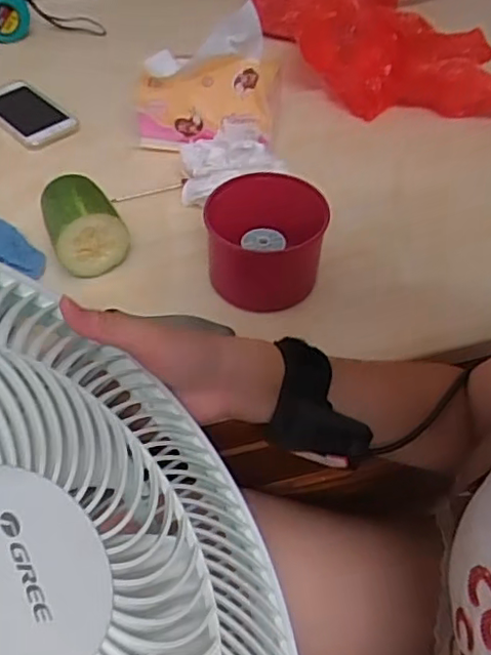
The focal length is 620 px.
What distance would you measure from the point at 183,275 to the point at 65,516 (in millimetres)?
341

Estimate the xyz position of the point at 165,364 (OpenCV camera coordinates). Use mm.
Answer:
(-48, 22, 369)

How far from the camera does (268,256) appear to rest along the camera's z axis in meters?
0.491

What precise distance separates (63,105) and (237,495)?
56.5cm

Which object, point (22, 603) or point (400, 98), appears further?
point (400, 98)

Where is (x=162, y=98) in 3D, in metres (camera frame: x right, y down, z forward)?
(-0.087, -0.236, 0.656)

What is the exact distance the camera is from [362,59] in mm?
689

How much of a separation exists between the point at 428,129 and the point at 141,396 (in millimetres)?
500

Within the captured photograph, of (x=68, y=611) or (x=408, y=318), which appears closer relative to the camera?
(x=68, y=611)

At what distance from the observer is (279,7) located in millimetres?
812

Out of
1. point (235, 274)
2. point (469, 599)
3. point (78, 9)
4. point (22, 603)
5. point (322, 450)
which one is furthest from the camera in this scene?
point (78, 9)

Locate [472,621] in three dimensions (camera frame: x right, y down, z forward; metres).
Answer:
(0.113, 0.147, 0.311)

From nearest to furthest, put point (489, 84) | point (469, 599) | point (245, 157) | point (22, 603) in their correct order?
1. point (22, 603)
2. point (469, 599)
3. point (245, 157)
4. point (489, 84)

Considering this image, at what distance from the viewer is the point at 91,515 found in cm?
27.2

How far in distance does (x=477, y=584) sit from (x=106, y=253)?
39.4 cm

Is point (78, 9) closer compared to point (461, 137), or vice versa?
point (461, 137)

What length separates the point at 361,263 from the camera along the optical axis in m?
0.576

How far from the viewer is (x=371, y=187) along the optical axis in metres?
0.641

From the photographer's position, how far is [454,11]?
0.946 metres

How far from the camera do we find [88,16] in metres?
0.881

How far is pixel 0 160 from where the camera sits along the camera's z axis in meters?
0.689

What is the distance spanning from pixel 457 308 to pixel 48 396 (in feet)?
1.234

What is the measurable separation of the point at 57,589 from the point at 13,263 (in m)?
0.382
